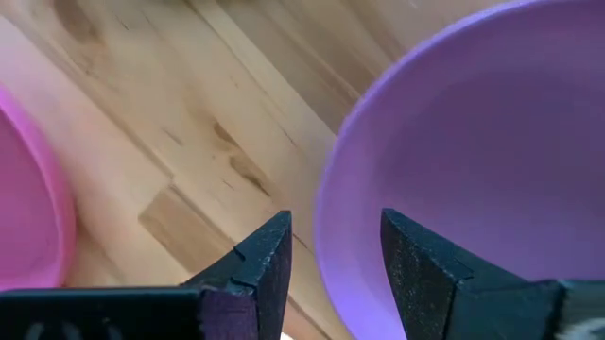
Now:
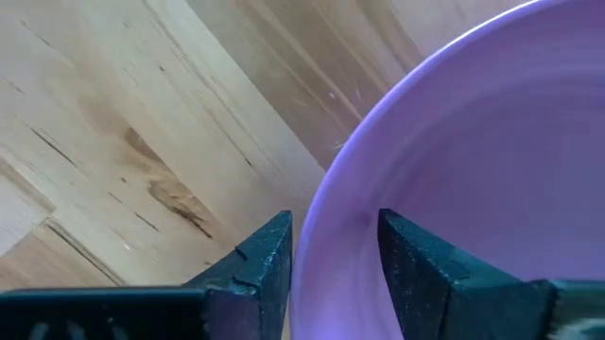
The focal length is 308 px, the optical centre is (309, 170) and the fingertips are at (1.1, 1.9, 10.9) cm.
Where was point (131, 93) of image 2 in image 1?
[217, 100]
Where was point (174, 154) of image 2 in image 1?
[244, 138]
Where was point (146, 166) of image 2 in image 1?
[227, 147]
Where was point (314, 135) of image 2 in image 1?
[335, 120]
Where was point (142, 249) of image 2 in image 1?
[226, 204]
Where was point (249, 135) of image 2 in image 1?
[292, 124]
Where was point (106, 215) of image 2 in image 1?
[203, 180]
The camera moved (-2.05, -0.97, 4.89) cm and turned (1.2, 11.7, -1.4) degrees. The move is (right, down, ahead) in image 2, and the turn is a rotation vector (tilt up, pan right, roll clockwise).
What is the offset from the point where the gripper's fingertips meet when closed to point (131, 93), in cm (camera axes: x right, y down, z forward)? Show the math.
In image 1: (217, 100)
Lens distortion: small
With the camera's turn undone = (217, 100) rotated by (-1.2, -11.7, 1.4) degrees = (146, 98)
Disparity in x = 146 - 131 = 15 px
Pixels from centre = 146 - 309 = -163 px
Depth = (focal length * move right - pixels from centre * move ahead) / disparity = (308 * (-2.05) - (-163) * 4.89) / 15 = (-631.4 - (-797.07)) / 15 = 165.67 / 15 = 11.0 cm
Right of the camera = (x - centre x) * depth / focal length = (131 - 309) * 11.0 / 308 = -6.4 cm
Down from the camera = (y - centre y) * depth / focal length = (93 - 170) * 11.0 / 308 = -2.8 cm
Offset = (right, down, depth) - fingertips = (-6.4, -2.8, 11.0) - (1.1, 1.9, 10.9) = (-7.5, -4.7, 0.1) cm
Between the fingers? no
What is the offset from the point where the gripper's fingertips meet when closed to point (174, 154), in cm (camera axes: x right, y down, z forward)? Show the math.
In image 1: (244, 138)
Lens distortion: small
With the camera's turn undone = (244, 138) rotated by (-1.2, -11.7, 1.4) degrees = (175, 140)
Disparity in y = 140 - 154 = -14 px
Pixels from centre = 140 - 170 = -30 px
Depth = (focal length * move down - pixels from centre * move ahead) / disparity = (308 * (-0.97) - (-30) * 4.89) / (-14) = (-298.76 - (-146.7)) / (-14) = -152.06 / (-14) = 10.9 cm
Right of the camera = (x - centre x) * depth / focal length = (174 - 309) * 10.9 / 308 = -4.8 cm
Down from the camera = (y - centre y) * depth / focal length = (154 - 170) * 10.9 / 308 = -0.6 cm
Offset = (right, down, depth) - fingertips = (-4.8, -0.6, 10.9) - (1.1, 1.9, 10.9) = (-5.9, -2.5, 0.0) cm
Between the fingers? no
